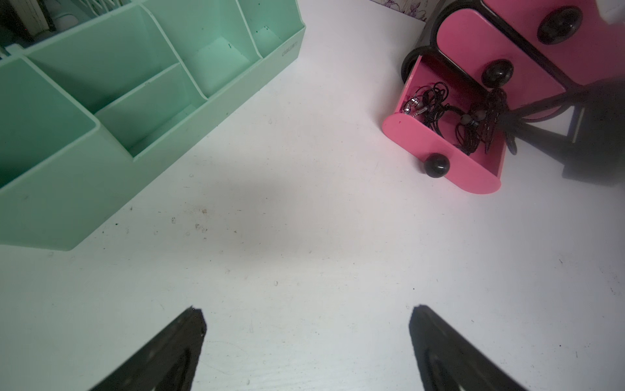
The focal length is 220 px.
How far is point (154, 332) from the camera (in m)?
0.180
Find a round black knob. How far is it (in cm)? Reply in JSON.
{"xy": [437, 162], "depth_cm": 28.8}
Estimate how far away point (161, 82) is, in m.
0.184
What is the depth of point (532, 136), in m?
0.226
